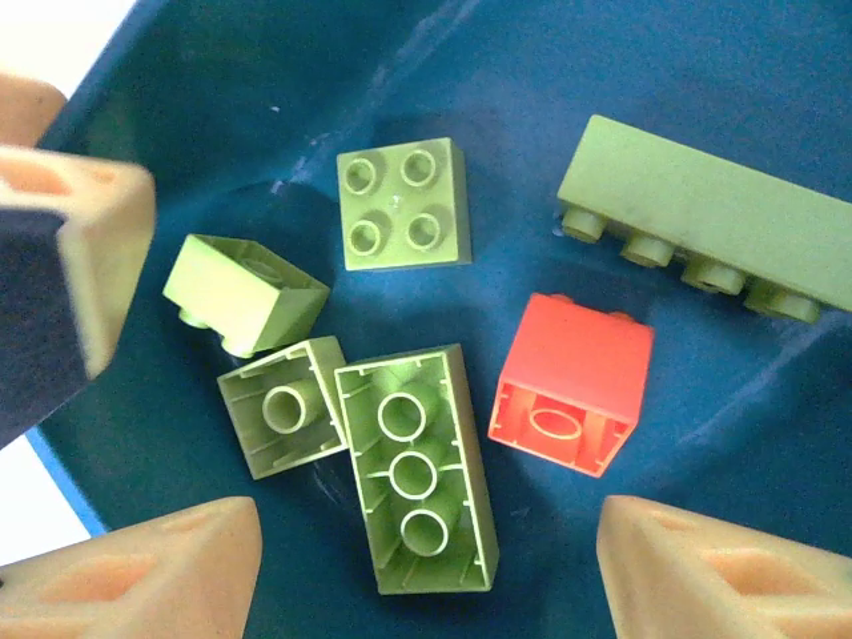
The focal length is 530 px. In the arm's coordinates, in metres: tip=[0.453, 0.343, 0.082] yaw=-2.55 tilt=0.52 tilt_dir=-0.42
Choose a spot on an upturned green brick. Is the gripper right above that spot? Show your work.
Upturned green brick: pixel (413, 467)
Spot straight below the gripper: (479, 455)
Gap right in the image ≈ -0.018 m
Gap up in the image ≈ -0.005 m
Image right, in the arm's axes = (cos(yaw), sin(yaw)) = (cos(-2.55), sin(-2.55)) = (-0.830, -0.558)
Image up, in the arm's axes = (-sin(yaw), cos(yaw)) = (0.558, -0.830)
Move = gap right × image right + gap up × image up = -0.018 × (-0.830, -0.558) + (-0.005) × (0.558, -0.830) = (0.012, 0.014) m
Target = tip + move = (0.453, 0.343) + (0.012, 0.014) = (0.465, 0.357) m
Distance to move = √(0.012² + 0.014²) = 0.018 m
Lined up (within 0.02 m)? 0.018 < 0.02, so yes
